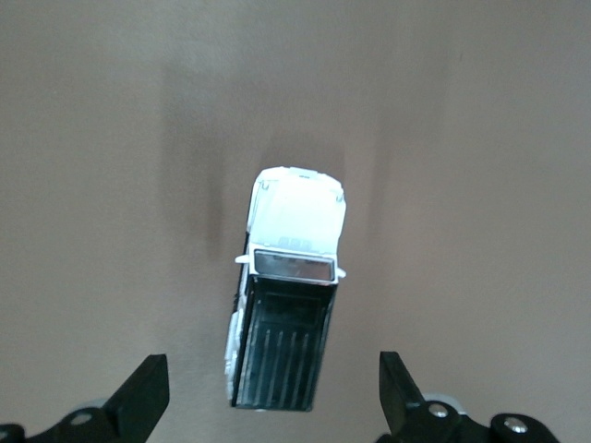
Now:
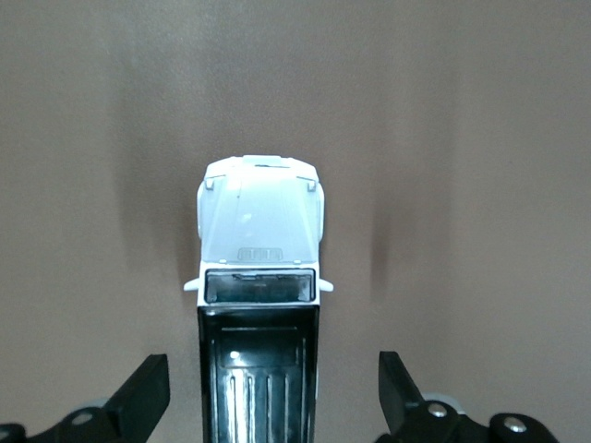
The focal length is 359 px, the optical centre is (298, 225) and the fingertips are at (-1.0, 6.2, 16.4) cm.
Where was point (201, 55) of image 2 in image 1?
[247, 78]
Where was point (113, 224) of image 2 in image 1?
[157, 207]
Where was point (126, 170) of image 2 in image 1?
[174, 164]
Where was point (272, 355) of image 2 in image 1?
[298, 317]
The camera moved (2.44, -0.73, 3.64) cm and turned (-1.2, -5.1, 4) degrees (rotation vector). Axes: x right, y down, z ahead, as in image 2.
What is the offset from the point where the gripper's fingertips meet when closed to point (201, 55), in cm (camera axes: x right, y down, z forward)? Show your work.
Match in image 1: (247, 78)
Lens distortion: small
Corrected for the turn = (247, 78) rotated by (1.2, 5.1, -4) degrees = (269, 73)
Shift in x = 269 - 201 = 68 px
Pixels from centre = 269 - 298 = -29 px
Depth = (focal length · move right - pixels from centre · move ahead) / shift = (359 · 2.44 - (-29) · 3.64) / 68 = (875.96 - (-105.56)) / 68 = 981.52 / 68 = 14.4 cm
Right of the camera = (x - centre x) · depth / focal length = (201 - 298) · 14.4 / 359 = -3.9 cm
Down from the camera = (y - centre y) · depth / focal length = (55 - 225) · 14.4 / 359 = -6.8 cm
From the fingertips = (right, down, depth) - fingertips = (-3.9, -6.8, 14.4) - (-1.0, 6.2, 16.4) = (-2.9, -13.0, -2.0) cm
Between the fingers? no
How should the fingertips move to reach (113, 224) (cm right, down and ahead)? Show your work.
Match in image 1: (157, 207)
Lens distortion: small
Corrected for the turn = (157, 207) rotated by (1.2, 5.1, -4) degrees = (191, 209)
Shift in x = 191 - 113 = 78 px
Pixels from centre = 191 - 298 = -107 px
Depth = (focal length · move right - pixels from centre · move ahead) / shift = (359 · 2.44 - (-107) · 3.64) / 78 = (875.96 - (-389.48)) / 78 = 1265.44 / 78 = 16.2 cm
Right of the camera = (x - centre x) · depth / focal length = (113 - 298) · 16.2 / 359 = -8.3 cm
Down from the camera = (y - centre y) · depth / focal length = (224 - 225) · 16.2 / 359 = 0.0 cm
From the fingertips = (right, down, depth) - fingertips = (-8.3, 0.0, 16.2) - (-1.0, 6.2, 16.4) = (-7.3, -6.2, -0.2) cm
Between the fingers? no
